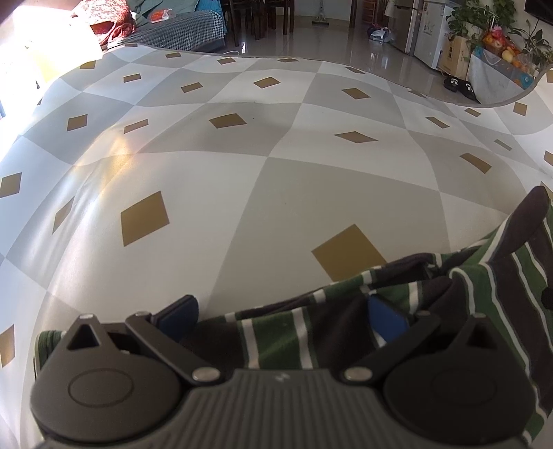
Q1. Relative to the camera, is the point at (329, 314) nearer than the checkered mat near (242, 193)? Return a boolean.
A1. true

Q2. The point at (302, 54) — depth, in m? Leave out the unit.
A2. 1.63

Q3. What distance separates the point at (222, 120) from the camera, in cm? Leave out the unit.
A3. 32

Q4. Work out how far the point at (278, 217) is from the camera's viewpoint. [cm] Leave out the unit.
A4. 20

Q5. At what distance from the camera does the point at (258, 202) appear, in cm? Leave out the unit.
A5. 21

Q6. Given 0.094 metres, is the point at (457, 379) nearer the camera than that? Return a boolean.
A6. true

